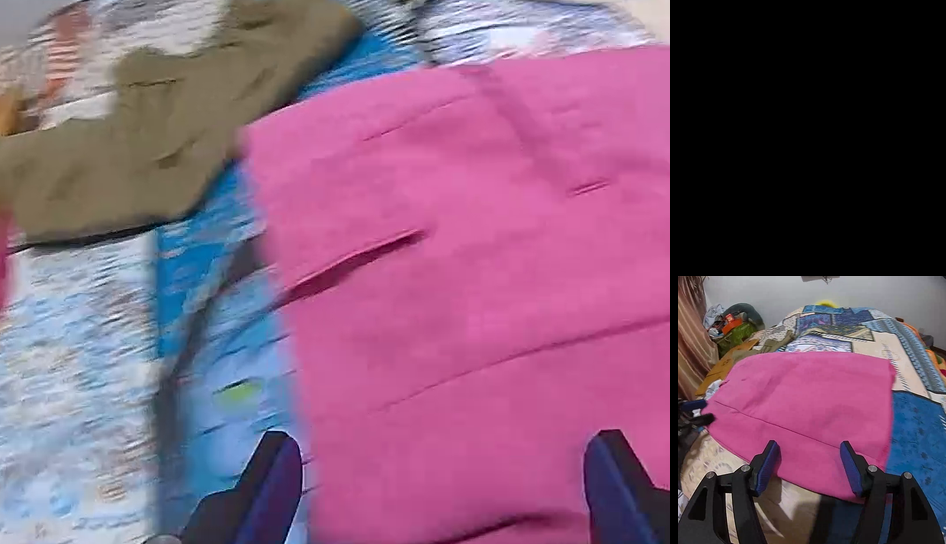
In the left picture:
> Give me the range from the camera to the patterned bedspread @ (227, 354). (Unit: cm)
19.3cm
> Please report the distance between the lens and pixel (204, 354). (Unit: cm)
20.6cm
> Seen from the camera, which is farther off, pixel (654, 3) or the olive garment @ (173, 107)?
the olive garment @ (173, 107)
> If you stretched a string from the patterned bedspread @ (227, 354) straight to the olive garment @ (173, 107), how long would it be? (Unit: cm)
32.4cm
> How far does the camera sit from pixel (243, 536)? (Unit: cm)
7.8cm
> Which of these is closer to the viewer: pixel (175, 369) or pixel (79, 316)?
pixel (175, 369)
> Compare pixel (482, 116) with pixel (413, 460): which one is closer to the camera?
pixel (413, 460)
> How far from pixel (243, 536) is pixel (175, 369)? (Unit: cm)
18.9cm
